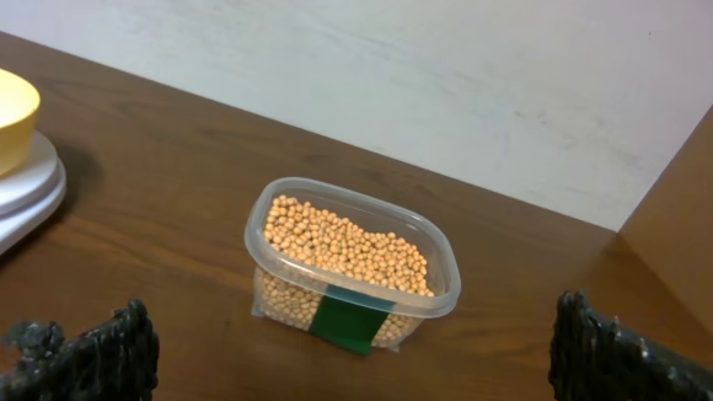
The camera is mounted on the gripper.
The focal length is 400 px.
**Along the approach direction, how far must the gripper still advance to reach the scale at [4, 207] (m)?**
0.162 metres

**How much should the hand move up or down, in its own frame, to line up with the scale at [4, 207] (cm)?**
4.1 centimetres down

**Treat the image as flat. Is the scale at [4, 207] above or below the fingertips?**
above

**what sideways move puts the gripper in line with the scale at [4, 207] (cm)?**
22.7 centimetres left

